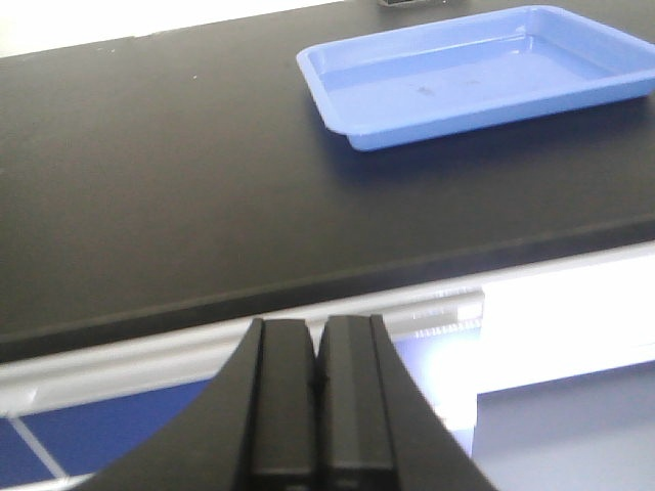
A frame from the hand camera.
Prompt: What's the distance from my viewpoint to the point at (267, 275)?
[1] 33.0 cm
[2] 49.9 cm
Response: 1

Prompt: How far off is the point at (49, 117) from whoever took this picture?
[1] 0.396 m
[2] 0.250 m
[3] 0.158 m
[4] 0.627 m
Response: 4

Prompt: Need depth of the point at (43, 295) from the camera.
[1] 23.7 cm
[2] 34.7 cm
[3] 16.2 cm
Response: 2

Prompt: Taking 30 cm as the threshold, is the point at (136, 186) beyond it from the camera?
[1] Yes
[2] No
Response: 1

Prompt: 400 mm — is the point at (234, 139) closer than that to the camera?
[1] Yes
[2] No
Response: 2

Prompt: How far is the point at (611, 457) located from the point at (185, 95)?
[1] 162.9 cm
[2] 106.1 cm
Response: 2

